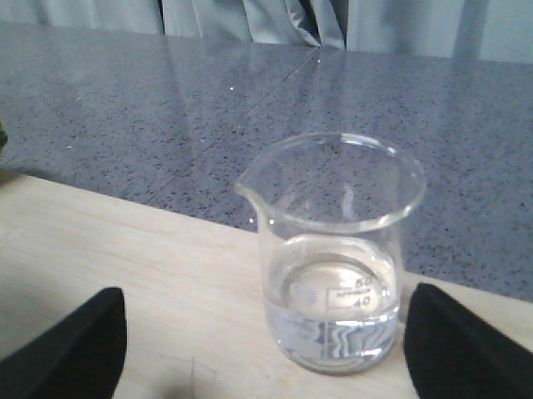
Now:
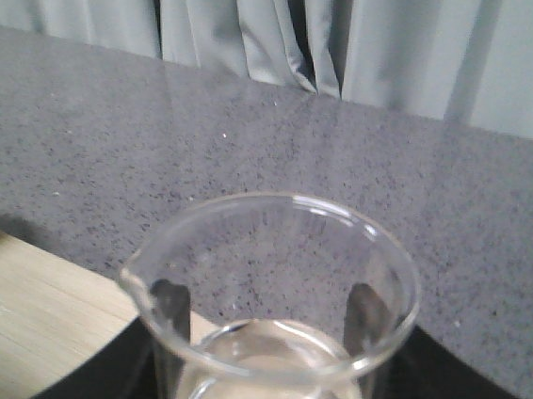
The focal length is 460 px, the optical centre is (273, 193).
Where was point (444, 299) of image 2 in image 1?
[469, 198]
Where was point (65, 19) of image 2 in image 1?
[67, 8]
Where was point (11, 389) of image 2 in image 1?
[34, 290]
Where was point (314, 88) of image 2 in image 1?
[318, 43]
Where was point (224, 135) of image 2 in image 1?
[231, 88]
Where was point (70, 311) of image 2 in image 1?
[88, 226]
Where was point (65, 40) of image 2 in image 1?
[69, 29]
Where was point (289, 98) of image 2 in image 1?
[294, 53]
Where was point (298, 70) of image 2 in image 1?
[301, 25]
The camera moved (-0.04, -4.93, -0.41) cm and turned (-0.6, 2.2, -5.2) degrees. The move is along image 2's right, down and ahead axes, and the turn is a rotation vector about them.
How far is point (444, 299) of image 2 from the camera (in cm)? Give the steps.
In image 1: (469, 198)
Lens distortion: small
Without the rotation = (469, 198) rotated by (0.6, -2.2, 5.2) degrees = (447, 210)
Shift in y = 210 - 299 = -89 px
Pixels from centre = 210 - 193 = 17 px
Depth = (focal length * move down - pixels from centre * move ahead) / shift = (460 * (-4.93) - 17 * (-0.41)) / (-89) = (-2267.8 - (-6.97)) / (-89) = -2260.83 / (-89) = 25.4 cm
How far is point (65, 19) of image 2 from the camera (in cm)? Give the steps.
In image 1: (67, 8)
Lens distortion: small
Without the rotation = (67, 8) rotated by (0.6, -2.2, 5.2) degrees = (63, -20)
Shift in y = -20 - 19 = -39 px
Pixels from centre = -20 - 193 = -213 px
Depth = (focal length * move down - pixels from centre * move ahead) / shift = (460 * (-4.93) - (-213) * (-0.41)) / (-39) = (-2267.8 - 87.33) / (-39) = -2355.13 / (-39) = 60.4 cm
